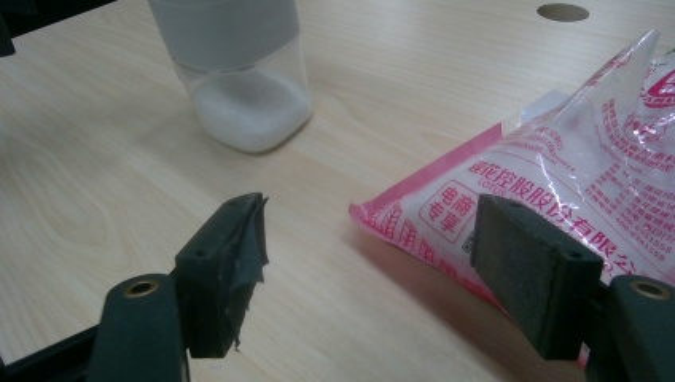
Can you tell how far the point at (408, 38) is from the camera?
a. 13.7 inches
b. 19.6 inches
a
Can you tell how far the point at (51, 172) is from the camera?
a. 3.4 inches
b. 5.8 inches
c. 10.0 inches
c
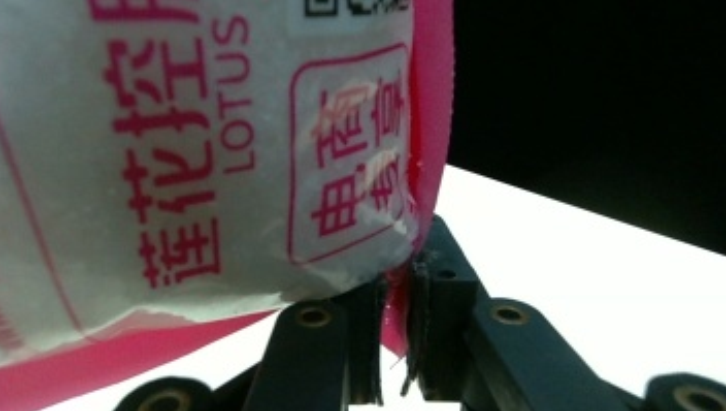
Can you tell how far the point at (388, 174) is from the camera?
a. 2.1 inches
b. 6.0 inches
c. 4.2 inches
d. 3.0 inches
d
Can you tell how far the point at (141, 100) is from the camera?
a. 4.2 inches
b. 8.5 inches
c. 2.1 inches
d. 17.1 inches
c
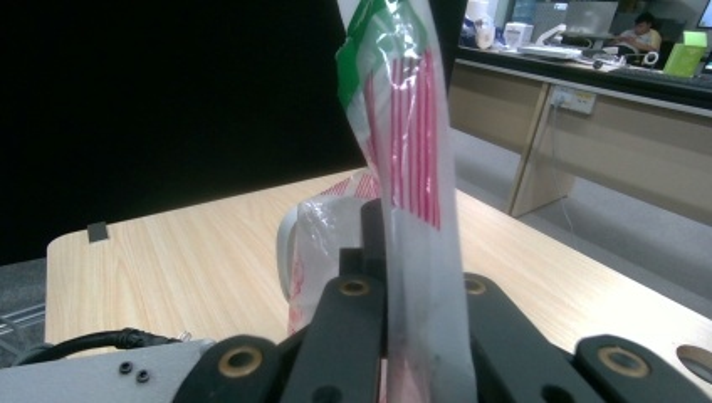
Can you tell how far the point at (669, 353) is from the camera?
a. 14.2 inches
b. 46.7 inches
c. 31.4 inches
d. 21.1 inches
a
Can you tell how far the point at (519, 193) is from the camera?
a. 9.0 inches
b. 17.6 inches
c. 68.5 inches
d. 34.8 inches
c
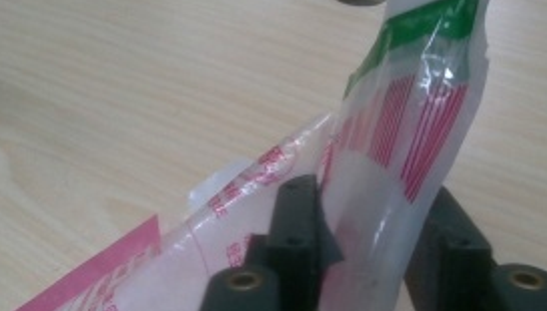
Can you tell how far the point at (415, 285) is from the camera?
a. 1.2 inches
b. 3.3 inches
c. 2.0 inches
b
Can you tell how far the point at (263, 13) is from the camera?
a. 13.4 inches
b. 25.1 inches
a
